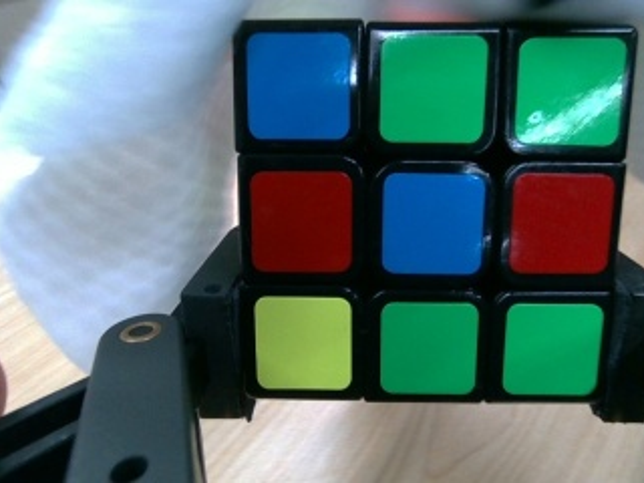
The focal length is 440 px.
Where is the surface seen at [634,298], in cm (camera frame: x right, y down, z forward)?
(5.1, 0.9, 6.7)

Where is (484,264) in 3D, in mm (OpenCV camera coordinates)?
(27, 4, 71)

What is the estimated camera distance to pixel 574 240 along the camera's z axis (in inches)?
2.70

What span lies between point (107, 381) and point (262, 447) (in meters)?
0.101

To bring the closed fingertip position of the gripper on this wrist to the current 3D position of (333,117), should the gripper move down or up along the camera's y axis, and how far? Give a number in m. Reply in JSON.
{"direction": "up", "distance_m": 0.022}

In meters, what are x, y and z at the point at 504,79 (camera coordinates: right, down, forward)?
(0.028, -0.025, 0.066)

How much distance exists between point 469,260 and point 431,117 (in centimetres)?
2.4

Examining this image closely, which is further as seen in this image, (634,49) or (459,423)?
(459,423)

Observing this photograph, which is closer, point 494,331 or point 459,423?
point 494,331

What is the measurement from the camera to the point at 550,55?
0.210 ft

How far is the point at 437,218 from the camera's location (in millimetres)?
71

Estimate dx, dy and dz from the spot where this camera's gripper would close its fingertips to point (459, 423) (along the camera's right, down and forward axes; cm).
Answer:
(2.6, 5.9, 3.2)

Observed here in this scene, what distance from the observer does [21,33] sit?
1282 mm

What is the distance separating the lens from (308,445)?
0.147 m

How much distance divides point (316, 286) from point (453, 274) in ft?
0.077

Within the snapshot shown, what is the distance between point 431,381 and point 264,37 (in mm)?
64

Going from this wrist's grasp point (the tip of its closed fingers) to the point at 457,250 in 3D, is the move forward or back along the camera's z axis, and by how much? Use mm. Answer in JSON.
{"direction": "back", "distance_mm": 39}

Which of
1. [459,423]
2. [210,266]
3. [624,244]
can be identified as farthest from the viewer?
[624,244]

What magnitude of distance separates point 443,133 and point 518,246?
2.2 cm

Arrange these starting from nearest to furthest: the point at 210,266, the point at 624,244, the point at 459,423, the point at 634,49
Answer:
the point at 634,49
the point at 210,266
the point at 459,423
the point at 624,244

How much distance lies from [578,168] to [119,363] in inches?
3.01

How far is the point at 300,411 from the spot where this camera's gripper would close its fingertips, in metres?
0.079

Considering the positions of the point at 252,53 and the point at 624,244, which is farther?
the point at 624,244

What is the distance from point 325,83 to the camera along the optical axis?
2.74 inches

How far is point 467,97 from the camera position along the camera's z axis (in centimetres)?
6.7

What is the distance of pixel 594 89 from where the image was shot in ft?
0.211

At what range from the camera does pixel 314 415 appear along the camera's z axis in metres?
0.154
